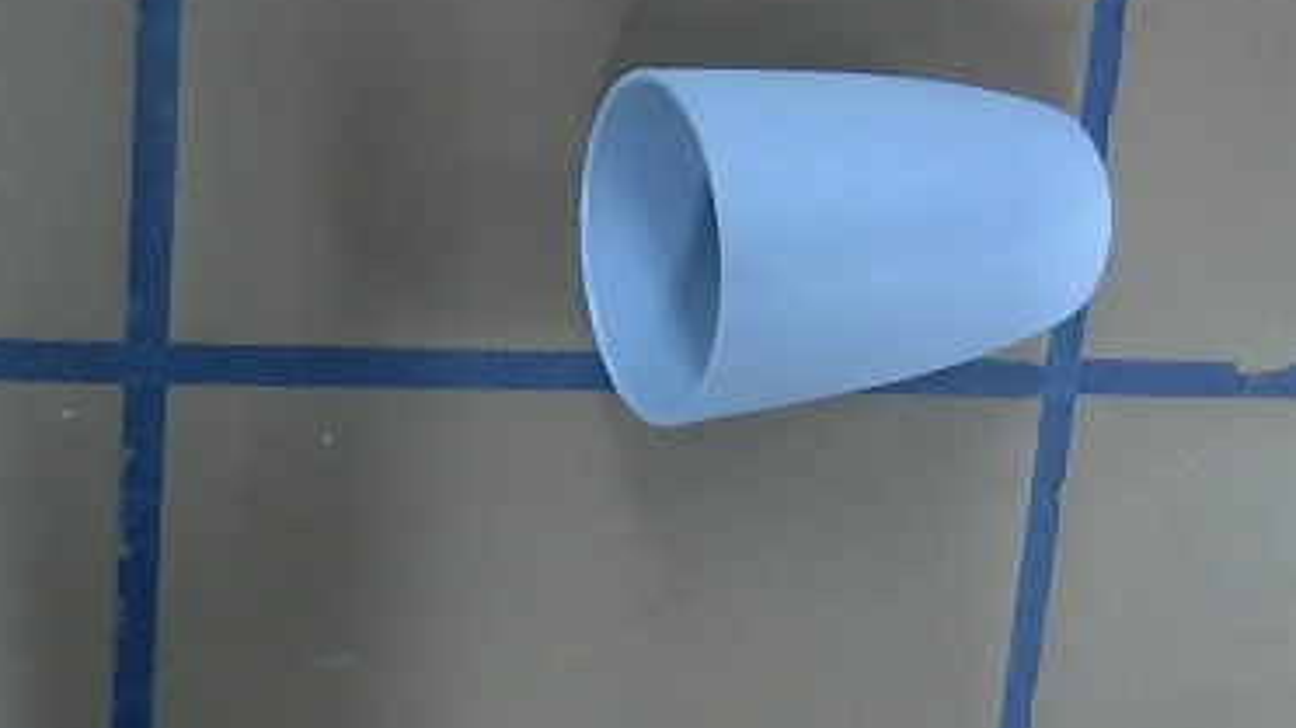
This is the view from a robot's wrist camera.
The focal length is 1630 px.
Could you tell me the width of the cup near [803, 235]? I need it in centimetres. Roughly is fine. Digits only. 7
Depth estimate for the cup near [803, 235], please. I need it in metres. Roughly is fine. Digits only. 0.34
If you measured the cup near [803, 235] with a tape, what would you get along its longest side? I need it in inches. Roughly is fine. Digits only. 5
